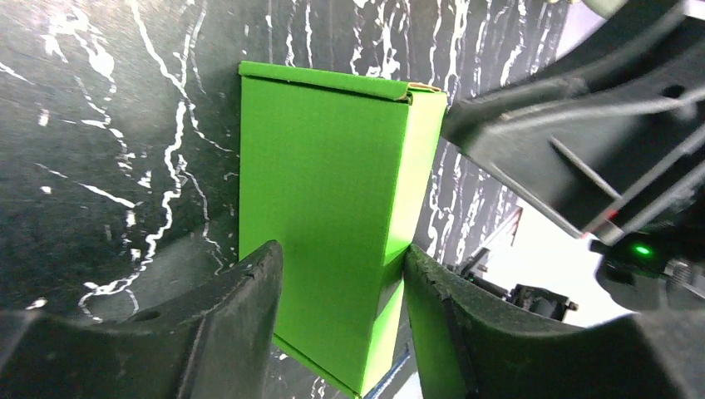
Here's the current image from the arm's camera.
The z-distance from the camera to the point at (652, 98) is 0.129 m.
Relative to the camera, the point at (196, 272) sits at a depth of 0.164 m.
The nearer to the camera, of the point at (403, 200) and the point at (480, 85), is the point at (403, 200).
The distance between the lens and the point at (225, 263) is 0.176 m.
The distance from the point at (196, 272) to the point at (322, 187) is 0.077 m.
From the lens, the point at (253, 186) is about 0.158 m away.
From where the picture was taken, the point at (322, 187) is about 0.133 m away.
